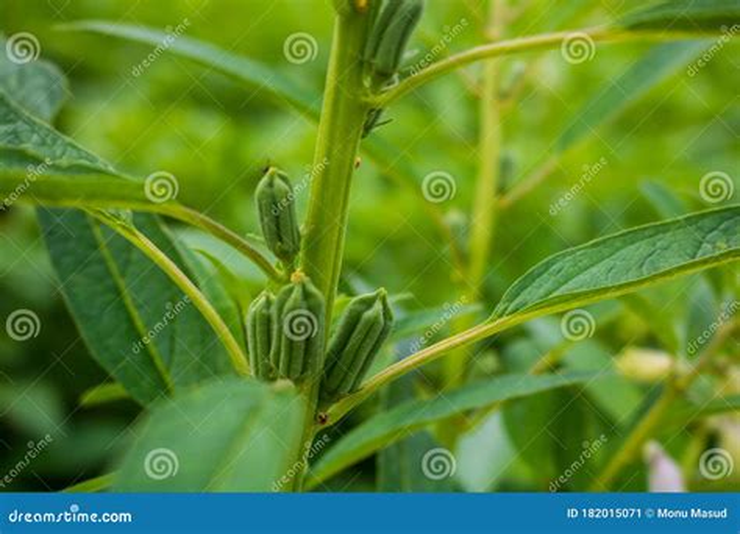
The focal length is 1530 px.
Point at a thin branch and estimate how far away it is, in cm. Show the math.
Location: (183, 286)
Endpoints: (94, 211), (249, 373)
Size in the image = sqrt((249 - 94)^2 + (373 - 211)^2) = 224 px
Physical size ≈ 4.6 cm
Depth = focal length * physical size / size in the image = 1530 * 4.6 / 224 = 31.4 cm
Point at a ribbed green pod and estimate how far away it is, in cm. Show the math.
Location: (356, 344)
Endpoints: (328, 400), (383, 289)
Size in the image = sqrt((383 - 328)^2 + (400 - 289)^2) = 124 px
Physical size ≈ 2.4 cm
Depth = focal length * physical size / size in the image = 1530 * 2.4 / 124 = 29.6 cm
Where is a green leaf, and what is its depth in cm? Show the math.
Location: (430, 414)
Endpoints: (311, 470), (592, 373)
Size in the image = sqrt((592 - 311)^2 + (470 - 373)^2) = 297 px
Physical size ≈ 7.3 cm
Depth = focal length * physical size / size in the image = 1530 * 7.3 / 297 = 37.6 cm
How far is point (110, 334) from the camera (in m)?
0.37
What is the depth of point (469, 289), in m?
0.47
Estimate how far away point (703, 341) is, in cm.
47.4
